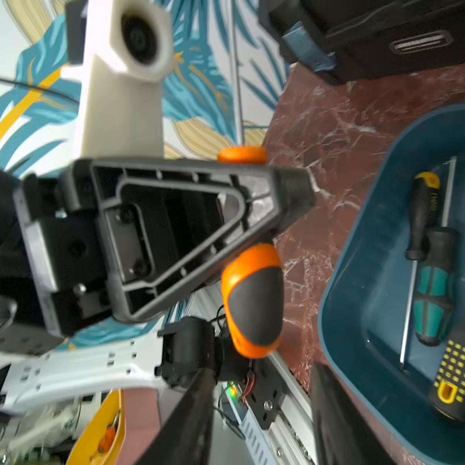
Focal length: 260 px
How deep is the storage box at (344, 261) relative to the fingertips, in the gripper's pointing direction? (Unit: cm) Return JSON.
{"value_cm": 16.9}
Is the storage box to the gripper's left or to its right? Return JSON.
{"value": "right"}
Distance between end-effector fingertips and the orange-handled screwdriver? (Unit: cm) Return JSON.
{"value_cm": 2.4}
